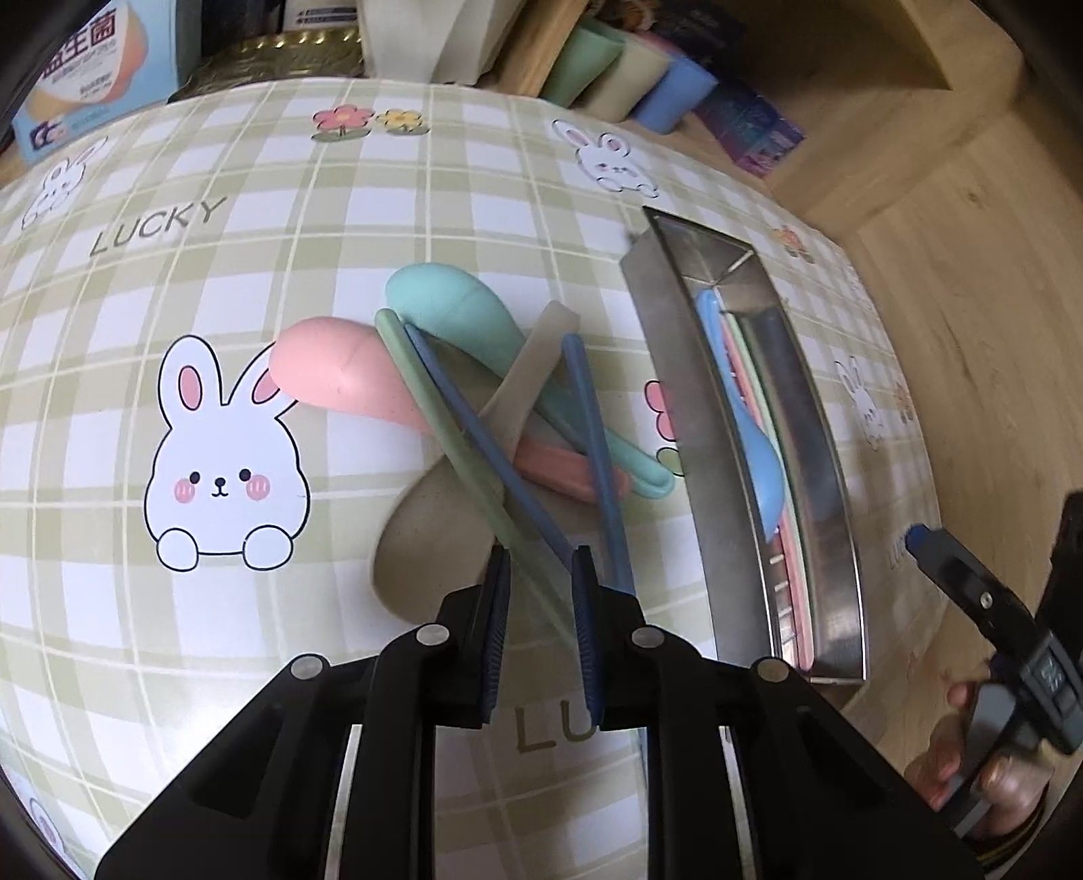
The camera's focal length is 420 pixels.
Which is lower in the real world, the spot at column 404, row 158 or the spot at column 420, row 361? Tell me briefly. The spot at column 404, row 158 is lower.
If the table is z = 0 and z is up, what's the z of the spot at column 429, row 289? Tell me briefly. It's 1.6 cm up.
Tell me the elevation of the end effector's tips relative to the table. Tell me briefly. The drop is 2.2 cm.
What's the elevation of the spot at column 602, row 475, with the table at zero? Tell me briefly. It's 1.7 cm up.
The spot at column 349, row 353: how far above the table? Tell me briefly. It's 1.9 cm up.
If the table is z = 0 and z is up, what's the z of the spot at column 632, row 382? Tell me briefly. It's 0.0 cm up.
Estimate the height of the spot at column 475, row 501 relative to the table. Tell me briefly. Its height is 1.6 cm.
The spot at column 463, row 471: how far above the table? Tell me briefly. Its height is 1.9 cm.
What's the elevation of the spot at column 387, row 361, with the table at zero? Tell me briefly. Its height is 2.0 cm.
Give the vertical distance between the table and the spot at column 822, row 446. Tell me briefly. Its height is 3.5 cm.
